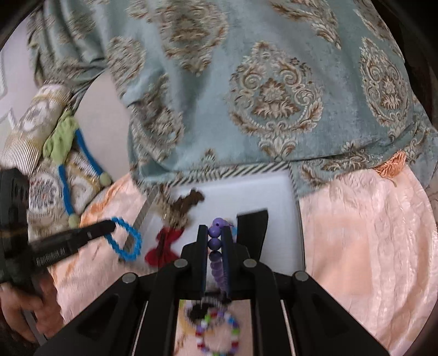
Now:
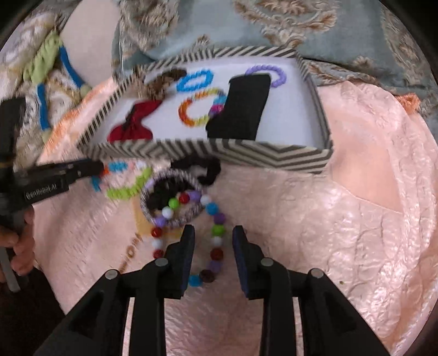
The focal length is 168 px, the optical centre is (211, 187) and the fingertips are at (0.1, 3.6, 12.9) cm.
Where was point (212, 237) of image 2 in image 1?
[232, 336]
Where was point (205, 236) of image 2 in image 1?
[227, 336]
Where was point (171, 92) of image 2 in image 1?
[192, 216]
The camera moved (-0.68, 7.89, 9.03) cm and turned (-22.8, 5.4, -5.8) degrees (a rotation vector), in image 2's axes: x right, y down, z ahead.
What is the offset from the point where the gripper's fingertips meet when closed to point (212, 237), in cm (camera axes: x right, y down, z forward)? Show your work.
Same point in image 1: (232, 336)
Lens distortion: too large to triangulate
Estimated depth ≈ 12.5 cm
Right of the camera = (x − centre x) × depth ÷ focal length = (212 − 211) × 12.5 ÷ 168 = 0.1 cm
Down from the camera = (y − centre y) × depth ÷ focal length = (237 − 187) × 12.5 ÷ 168 = 3.7 cm
Offset = (right, down, depth) − fingertips = (0.1, 3.7, 12.5) − (0.1, 3.6, 12.9) = (0.0, 0.1, -0.4) cm
Between the fingers? yes
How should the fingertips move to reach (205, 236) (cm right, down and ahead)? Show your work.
Same point in image 1: (227, 336)
Lens distortion: too large to triangulate
Estimated depth ≈ 12.7 cm
Right of the camera = (x − centre x) × depth ÷ focal length = (205 − 211) × 12.7 ÷ 168 = -0.5 cm
Down from the camera = (y − centre y) × depth ÷ focal length = (236 − 187) × 12.7 ÷ 168 = 3.7 cm
Offset = (right, down, depth) − fingertips = (-0.5, 3.7, 12.7) − (0.1, 3.6, 12.9) = (-0.6, 0.1, -0.2) cm
Between the fingers? yes
